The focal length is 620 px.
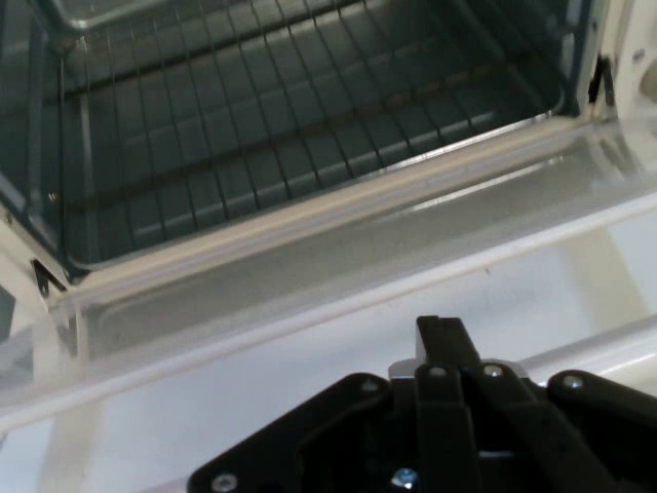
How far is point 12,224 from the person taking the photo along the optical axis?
0.387 m

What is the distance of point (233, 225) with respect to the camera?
1.458 ft

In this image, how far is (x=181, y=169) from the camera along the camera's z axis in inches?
21.09

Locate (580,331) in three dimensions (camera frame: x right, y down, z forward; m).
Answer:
(0.158, 0.054, 0.394)

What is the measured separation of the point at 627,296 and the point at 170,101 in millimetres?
419

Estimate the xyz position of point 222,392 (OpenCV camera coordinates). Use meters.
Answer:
(-0.072, 0.099, 0.417)

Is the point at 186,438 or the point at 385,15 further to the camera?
the point at 385,15

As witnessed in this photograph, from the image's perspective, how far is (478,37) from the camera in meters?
0.543

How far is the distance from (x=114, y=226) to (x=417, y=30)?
0.320 m

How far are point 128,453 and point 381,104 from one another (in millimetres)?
335

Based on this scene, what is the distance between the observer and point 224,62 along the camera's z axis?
1.959ft

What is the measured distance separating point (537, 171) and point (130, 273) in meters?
0.311

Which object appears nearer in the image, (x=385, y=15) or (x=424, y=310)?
(x=424, y=310)

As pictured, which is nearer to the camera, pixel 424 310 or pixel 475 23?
pixel 424 310

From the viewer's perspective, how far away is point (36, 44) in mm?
574

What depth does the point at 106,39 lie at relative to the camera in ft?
2.092

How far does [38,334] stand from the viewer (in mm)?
473

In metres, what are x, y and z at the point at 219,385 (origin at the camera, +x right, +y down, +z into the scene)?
(-0.074, 0.095, 0.421)

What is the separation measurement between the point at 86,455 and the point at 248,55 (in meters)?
0.378

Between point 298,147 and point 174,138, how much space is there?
11.7cm

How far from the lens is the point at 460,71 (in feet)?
1.745
